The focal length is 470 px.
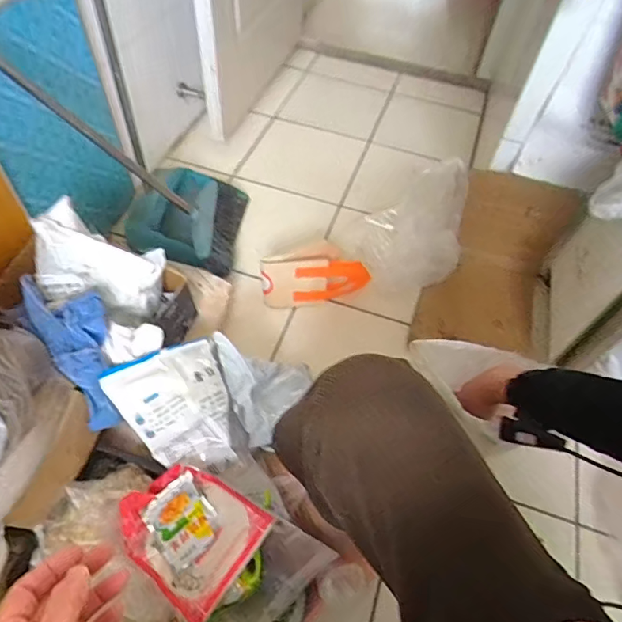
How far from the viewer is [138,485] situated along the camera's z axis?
2.447 feet

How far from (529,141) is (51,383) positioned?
918 mm

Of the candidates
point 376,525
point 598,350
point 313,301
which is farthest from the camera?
point 313,301

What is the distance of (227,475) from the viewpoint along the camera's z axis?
0.777m

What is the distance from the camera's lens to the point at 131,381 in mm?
742

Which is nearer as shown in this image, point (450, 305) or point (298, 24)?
point (450, 305)

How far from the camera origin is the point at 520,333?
40.89 inches

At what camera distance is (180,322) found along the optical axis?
89.9 cm

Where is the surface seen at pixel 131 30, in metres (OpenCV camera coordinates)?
(-0.407, -0.637, 1.073)

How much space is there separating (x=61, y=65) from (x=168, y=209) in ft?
1.066

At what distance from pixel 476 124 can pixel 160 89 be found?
92.1cm

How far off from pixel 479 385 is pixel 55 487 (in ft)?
2.017

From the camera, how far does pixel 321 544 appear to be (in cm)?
67.6

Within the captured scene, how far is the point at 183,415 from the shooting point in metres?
0.740

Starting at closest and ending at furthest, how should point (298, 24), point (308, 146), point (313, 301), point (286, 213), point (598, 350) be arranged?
point (598, 350)
point (313, 301)
point (286, 213)
point (308, 146)
point (298, 24)

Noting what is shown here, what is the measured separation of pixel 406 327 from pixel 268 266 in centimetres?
32.9

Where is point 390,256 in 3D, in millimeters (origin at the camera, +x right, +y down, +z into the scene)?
(166, -113, 988)

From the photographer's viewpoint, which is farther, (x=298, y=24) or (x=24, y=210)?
(x=298, y=24)

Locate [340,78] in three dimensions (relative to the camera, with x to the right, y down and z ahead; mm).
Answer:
(104, -817, 1662)

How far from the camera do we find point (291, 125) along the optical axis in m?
1.405

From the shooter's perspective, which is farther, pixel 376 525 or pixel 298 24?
pixel 298 24

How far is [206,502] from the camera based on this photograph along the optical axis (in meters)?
0.698

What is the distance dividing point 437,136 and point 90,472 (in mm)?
1383
